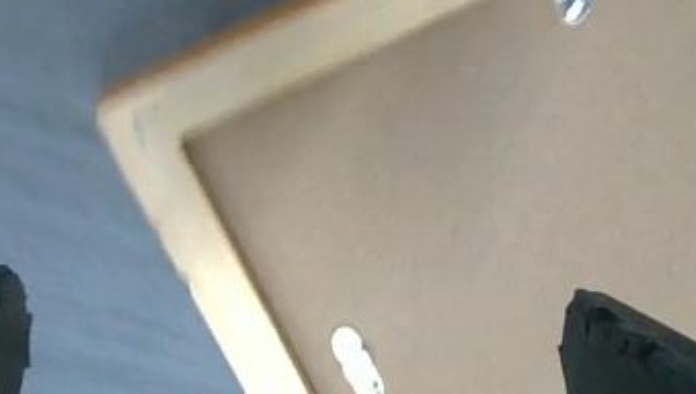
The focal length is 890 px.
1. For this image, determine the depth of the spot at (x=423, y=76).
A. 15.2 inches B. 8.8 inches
B
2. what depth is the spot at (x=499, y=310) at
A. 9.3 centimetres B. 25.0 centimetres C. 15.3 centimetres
B
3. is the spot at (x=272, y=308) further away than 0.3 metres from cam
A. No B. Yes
A
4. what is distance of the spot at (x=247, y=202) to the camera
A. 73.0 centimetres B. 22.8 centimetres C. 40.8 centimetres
B
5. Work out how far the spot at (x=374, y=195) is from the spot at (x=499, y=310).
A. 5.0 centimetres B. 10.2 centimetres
A
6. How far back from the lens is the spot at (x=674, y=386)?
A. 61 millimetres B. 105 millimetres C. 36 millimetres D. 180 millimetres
B
